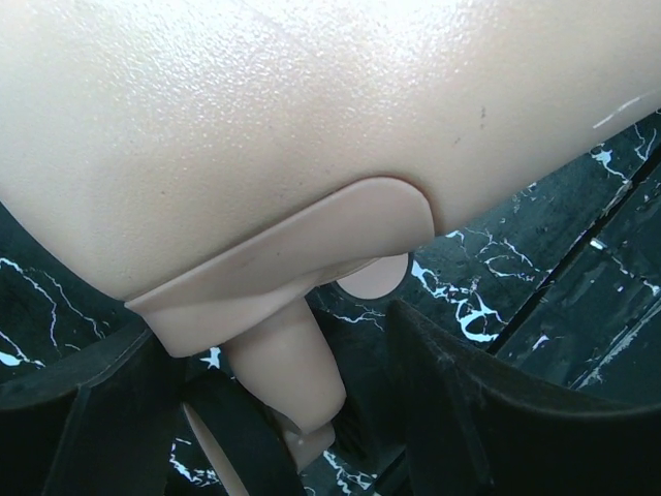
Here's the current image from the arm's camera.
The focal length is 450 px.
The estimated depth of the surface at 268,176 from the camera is 0.083m.
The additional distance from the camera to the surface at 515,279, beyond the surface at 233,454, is 0.197m.
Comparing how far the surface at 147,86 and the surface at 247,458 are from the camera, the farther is the surface at 247,458.
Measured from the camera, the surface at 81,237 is 0.086m away.
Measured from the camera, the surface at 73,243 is 0.086m away.
